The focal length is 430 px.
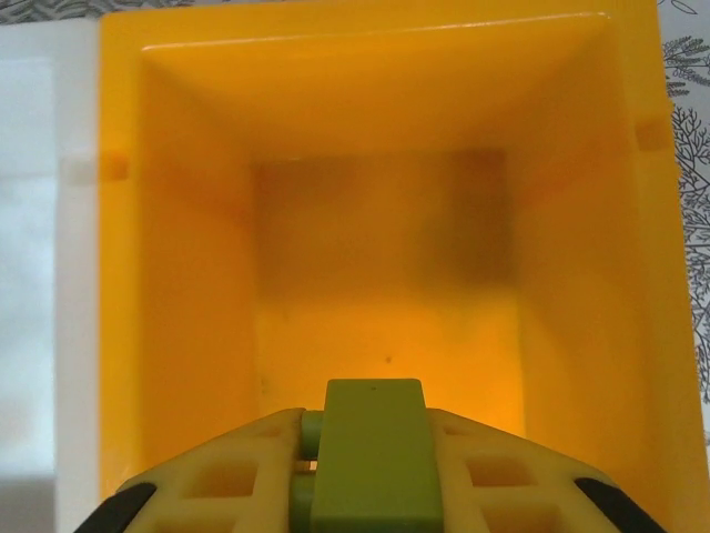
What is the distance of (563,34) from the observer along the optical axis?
0.098 m

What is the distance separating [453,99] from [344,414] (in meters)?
0.096

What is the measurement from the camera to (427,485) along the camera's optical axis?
6.1cm

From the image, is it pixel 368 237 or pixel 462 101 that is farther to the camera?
pixel 368 237

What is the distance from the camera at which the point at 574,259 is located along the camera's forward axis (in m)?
0.115

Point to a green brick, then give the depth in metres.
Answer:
(368,466), 0.064 metres

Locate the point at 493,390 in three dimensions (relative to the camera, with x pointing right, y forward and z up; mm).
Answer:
(49, 157, -45)

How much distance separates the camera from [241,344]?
0.143m

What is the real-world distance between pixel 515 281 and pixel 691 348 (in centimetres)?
7.6

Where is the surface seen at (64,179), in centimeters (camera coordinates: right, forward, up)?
(-6.5, 9.4, 1.9)

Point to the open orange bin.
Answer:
(178, 333)

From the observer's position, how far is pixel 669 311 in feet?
0.277

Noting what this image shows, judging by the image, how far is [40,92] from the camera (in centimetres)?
11.1

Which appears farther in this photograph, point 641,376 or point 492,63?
point 492,63

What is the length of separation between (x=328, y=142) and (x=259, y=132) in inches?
1.00

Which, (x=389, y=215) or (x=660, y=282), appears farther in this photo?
(x=389, y=215)

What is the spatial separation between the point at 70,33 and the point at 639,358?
14.2cm

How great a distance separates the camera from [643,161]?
0.285ft

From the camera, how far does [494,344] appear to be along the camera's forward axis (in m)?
0.158
